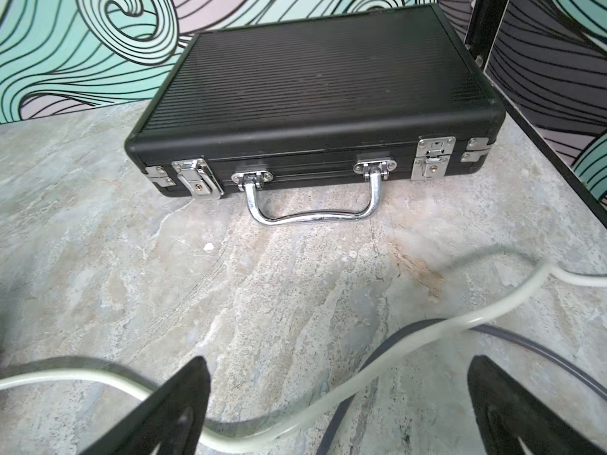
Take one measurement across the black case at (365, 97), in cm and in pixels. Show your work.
Real span ≈ 29.5 cm
Opposite edges: (138, 122), (489, 85)
Apparent span = √((489 - 138)² + (122 - 85)²) = 353 px
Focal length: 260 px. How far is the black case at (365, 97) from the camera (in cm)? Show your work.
Depth = focal length · real span / apparent span = 260 · 29.5 / 353 = 21.7 cm
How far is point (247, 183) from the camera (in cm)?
22.2
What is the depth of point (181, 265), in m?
0.216
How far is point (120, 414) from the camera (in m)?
0.160
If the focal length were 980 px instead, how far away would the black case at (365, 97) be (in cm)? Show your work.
Depth = focal length · real span / apparent span = 980 · 29.5 / 353 = 81.9 cm
